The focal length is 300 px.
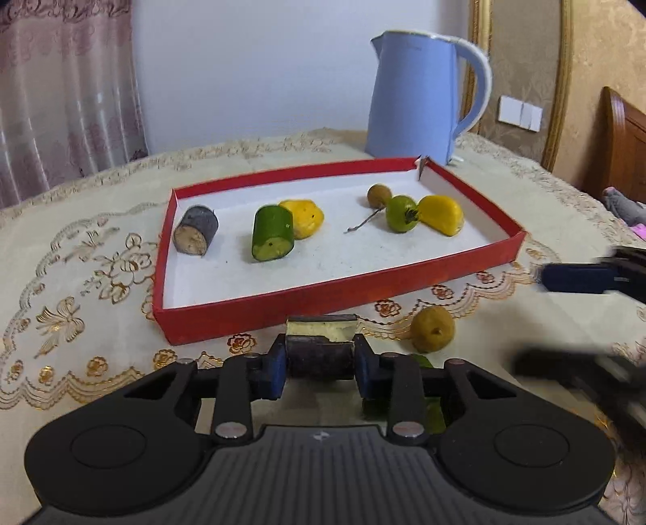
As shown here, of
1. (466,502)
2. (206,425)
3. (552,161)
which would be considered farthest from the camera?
(552,161)

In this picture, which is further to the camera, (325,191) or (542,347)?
(325,191)

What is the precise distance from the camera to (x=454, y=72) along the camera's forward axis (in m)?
0.375

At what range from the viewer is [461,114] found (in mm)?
803

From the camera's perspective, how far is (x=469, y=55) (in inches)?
13.59

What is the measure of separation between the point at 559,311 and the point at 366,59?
98.2 centimetres

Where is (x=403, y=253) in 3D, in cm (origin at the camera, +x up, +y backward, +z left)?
(1.4, -26.4, -7.4)

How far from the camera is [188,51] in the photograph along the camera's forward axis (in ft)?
2.748

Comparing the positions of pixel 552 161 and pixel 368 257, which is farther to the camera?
pixel 552 161

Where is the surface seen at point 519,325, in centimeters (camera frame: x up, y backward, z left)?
(-4.5, -19.8, -15.7)

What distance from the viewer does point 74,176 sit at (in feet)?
2.415

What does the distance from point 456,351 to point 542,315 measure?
0.335ft

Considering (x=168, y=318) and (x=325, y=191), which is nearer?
(x=168, y=318)

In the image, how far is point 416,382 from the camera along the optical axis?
8.3cm

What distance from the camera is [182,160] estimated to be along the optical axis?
18.23 inches

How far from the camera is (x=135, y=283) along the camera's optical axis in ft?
0.733

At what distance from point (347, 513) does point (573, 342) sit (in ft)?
0.823

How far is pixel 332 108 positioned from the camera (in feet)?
3.189

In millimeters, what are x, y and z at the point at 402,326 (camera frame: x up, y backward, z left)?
(-40, -200, -56)

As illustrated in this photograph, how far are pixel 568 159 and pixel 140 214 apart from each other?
4.342 ft

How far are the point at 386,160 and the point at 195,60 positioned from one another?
988 millimetres

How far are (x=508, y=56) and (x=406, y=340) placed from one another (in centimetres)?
100.8

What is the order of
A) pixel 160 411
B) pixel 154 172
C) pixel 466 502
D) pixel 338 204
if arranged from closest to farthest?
pixel 466 502, pixel 160 411, pixel 338 204, pixel 154 172
